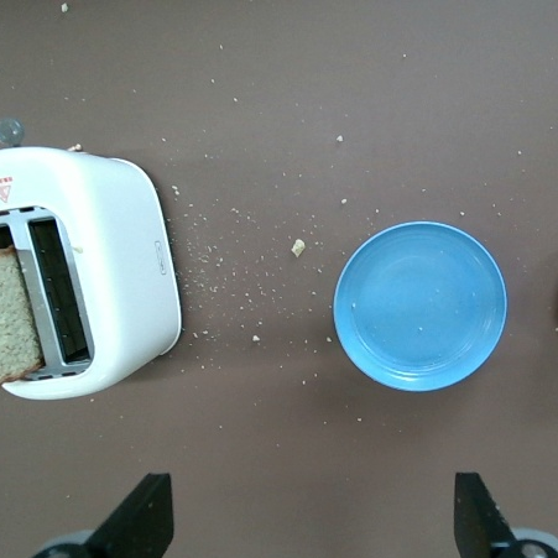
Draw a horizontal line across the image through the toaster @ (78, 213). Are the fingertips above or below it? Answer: below
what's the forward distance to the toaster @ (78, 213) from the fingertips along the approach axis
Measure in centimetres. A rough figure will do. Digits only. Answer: 25
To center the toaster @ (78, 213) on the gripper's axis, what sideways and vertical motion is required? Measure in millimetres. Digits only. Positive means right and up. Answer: [-215, 116]
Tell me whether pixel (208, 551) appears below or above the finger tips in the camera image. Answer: below
